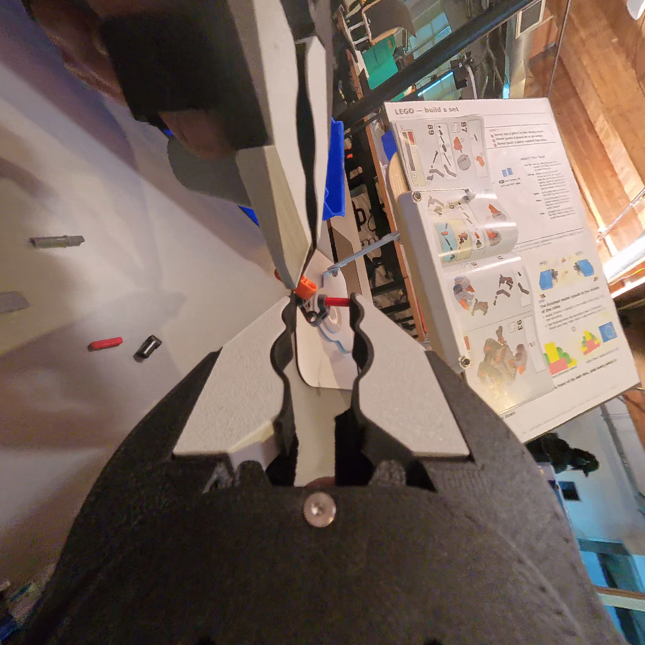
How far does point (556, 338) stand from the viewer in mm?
356

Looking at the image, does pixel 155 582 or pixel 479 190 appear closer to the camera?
pixel 155 582

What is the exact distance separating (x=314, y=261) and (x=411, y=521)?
41.0cm

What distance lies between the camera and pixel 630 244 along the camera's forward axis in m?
3.04

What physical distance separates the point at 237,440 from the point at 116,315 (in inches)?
6.55

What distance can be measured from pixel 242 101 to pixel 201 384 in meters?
0.09

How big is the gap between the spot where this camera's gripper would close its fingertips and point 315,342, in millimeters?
228

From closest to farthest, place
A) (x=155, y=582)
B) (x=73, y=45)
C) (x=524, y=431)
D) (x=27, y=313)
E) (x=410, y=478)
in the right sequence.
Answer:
(x=155, y=582)
(x=410, y=478)
(x=73, y=45)
(x=27, y=313)
(x=524, y=431)

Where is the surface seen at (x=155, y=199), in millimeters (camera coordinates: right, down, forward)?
(-139, -103, 226)

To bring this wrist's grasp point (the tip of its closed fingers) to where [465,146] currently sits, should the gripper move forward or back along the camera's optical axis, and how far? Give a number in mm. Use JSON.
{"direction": "forward", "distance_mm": 193}

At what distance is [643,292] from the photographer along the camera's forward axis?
3600mm

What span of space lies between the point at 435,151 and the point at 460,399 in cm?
36.1

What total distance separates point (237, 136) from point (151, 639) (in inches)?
4.58

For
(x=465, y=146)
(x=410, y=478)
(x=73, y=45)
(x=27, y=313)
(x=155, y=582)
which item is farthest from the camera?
(x=465, y=146)

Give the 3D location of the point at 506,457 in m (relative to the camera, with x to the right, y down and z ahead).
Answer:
(0.042, 0.031, 0.062)

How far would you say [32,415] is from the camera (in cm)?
13.6

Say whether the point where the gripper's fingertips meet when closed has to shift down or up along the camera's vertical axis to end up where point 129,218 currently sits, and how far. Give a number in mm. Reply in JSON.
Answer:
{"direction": "up", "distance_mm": 63}

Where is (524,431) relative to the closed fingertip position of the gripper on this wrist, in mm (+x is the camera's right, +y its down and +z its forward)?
(241, 145, 172)

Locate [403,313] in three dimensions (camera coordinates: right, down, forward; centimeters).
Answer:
(119.8, -13.6, 399.7)

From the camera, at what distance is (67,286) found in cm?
16.1

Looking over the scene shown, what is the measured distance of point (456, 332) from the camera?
29.4 centimetres

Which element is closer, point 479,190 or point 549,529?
point 549,529

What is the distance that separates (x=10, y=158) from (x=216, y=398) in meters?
0.20

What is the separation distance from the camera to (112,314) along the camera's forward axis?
0.581 feet

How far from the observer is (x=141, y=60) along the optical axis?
82 mm

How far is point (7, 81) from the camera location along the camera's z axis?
0.16 m

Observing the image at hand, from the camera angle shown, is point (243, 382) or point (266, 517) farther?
point (243, 382)
